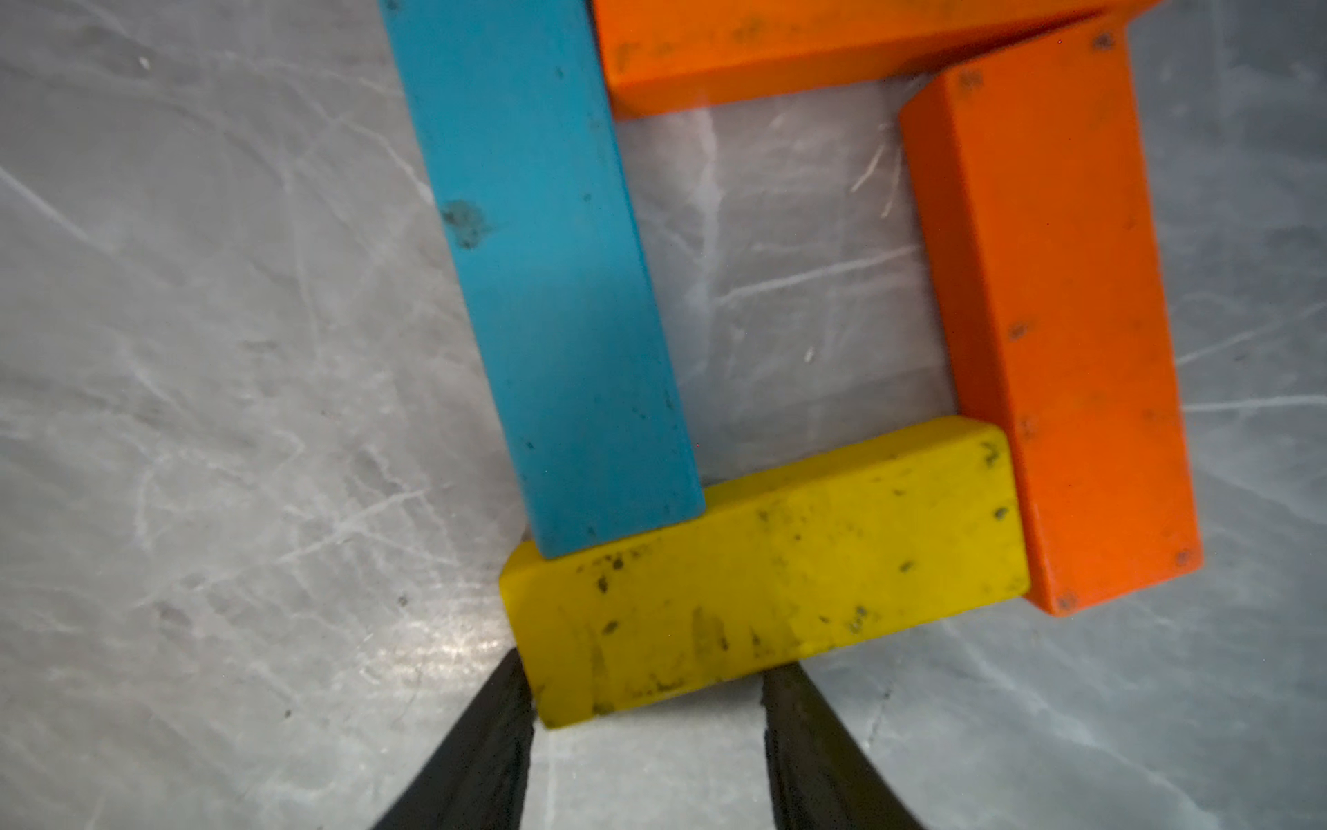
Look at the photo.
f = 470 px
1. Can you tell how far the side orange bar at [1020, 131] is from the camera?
0.074 m
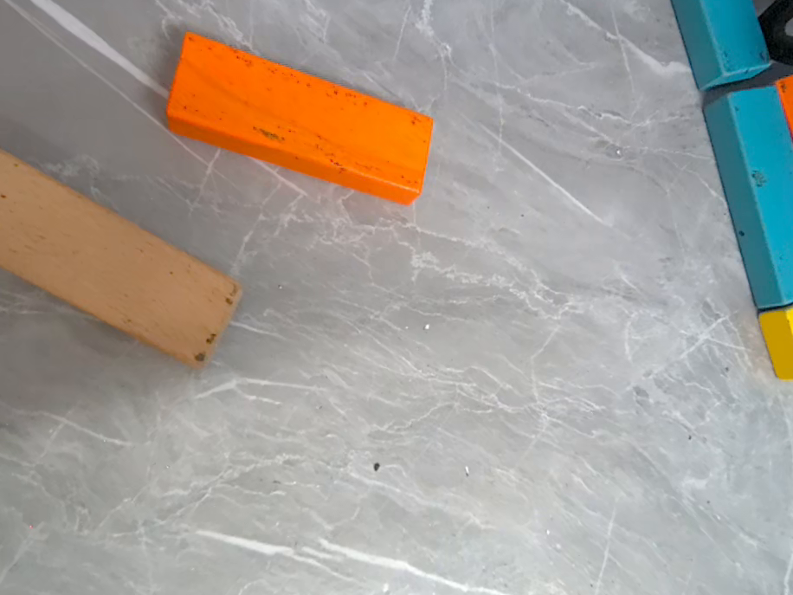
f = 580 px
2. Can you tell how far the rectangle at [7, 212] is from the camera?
0.171 m
